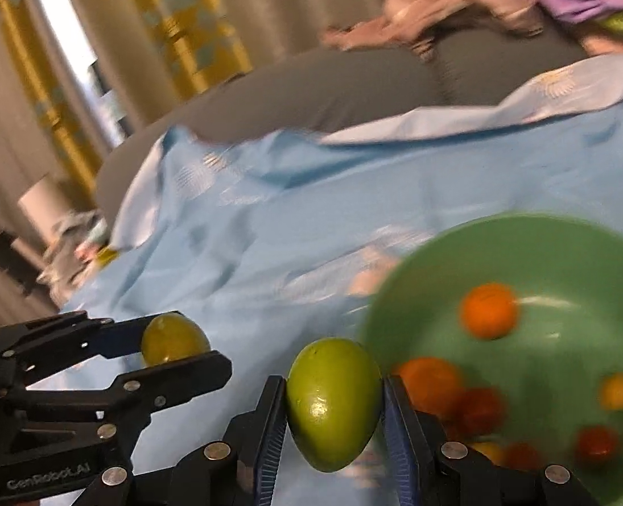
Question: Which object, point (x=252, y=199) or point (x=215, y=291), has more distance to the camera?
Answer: point (x=252, y=199)

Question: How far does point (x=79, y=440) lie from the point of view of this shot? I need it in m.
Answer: 0.078

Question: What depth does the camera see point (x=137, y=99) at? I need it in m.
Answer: 0.918

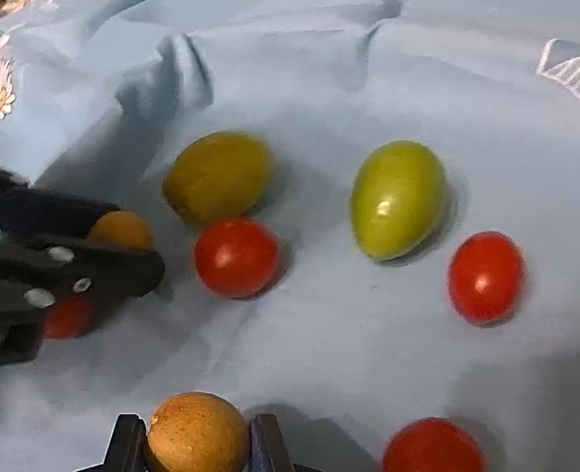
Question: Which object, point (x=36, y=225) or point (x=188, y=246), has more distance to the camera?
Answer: point (x=188, y=246)

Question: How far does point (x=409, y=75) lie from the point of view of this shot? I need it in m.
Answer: 0.230

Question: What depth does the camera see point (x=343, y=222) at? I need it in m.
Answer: 0.192

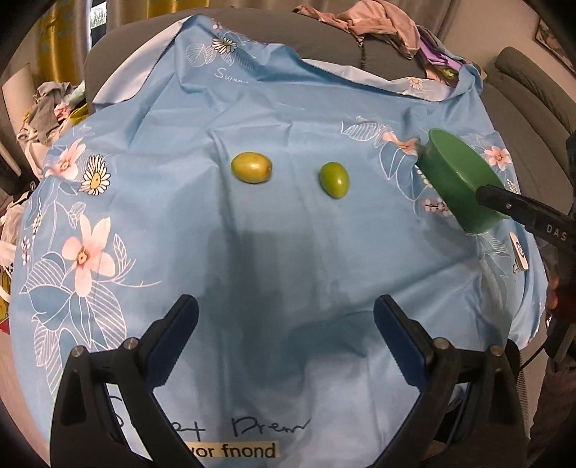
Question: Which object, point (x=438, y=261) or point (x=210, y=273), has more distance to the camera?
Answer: point (x=438, y=261)

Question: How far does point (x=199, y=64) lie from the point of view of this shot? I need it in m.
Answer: 0.344

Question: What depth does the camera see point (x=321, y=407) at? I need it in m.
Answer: 0.117

